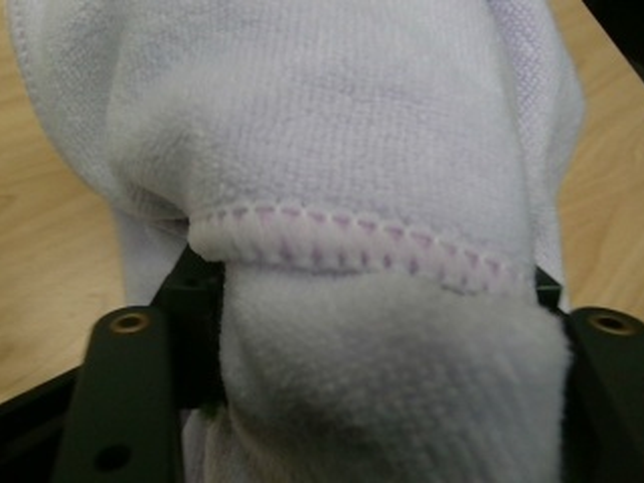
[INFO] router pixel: Not in frame.
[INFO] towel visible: YES.
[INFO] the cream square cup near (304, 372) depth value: No cream square cup in this image.
